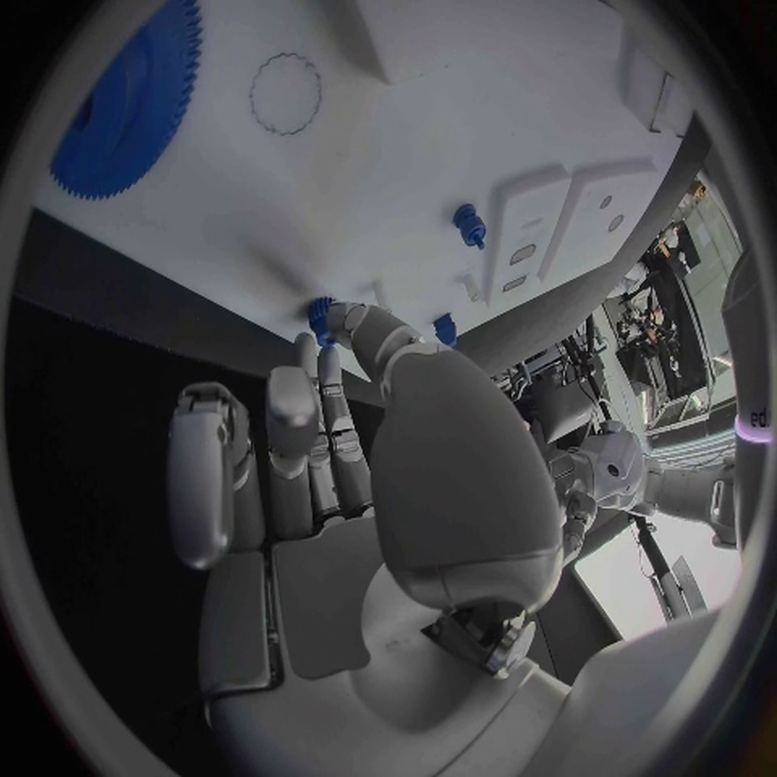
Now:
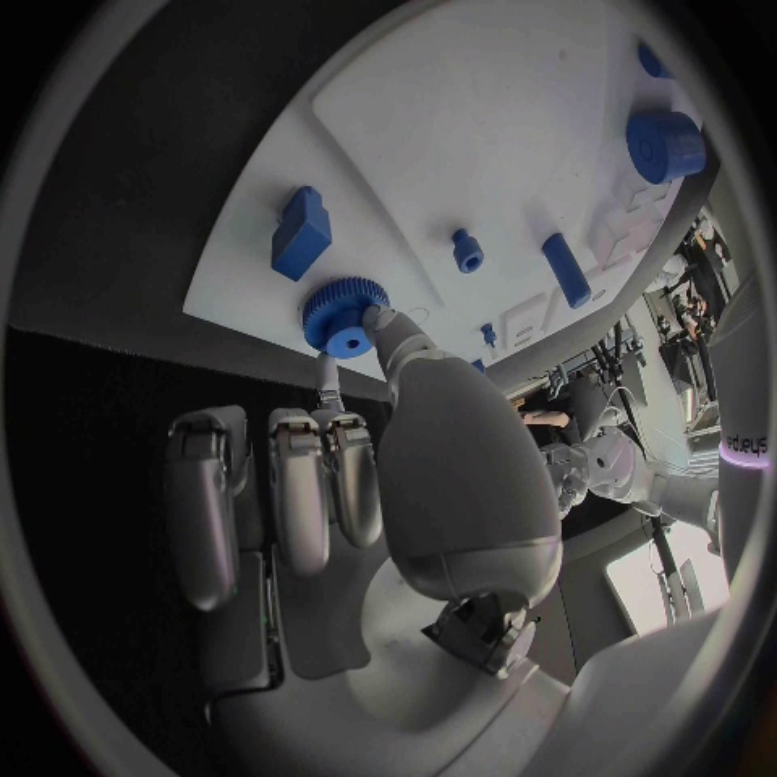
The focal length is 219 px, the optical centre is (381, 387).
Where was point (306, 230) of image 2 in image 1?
moved
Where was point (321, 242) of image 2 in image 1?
moved
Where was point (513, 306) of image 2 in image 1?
[515, 173]
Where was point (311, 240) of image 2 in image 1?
moved
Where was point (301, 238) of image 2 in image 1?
moved
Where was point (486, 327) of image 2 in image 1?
[465, 208]
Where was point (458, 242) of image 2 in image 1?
moved
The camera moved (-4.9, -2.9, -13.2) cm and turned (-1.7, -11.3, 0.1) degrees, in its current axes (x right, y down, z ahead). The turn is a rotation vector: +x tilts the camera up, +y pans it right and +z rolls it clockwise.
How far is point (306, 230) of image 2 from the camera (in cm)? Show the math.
In image 1: it moved, so can't triangulate
Estimated depth ≈ 6.2 cm
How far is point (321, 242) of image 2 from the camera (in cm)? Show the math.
In image 1: it moved, so can't triangulate
Estimated depth ≈ 6.7 cm
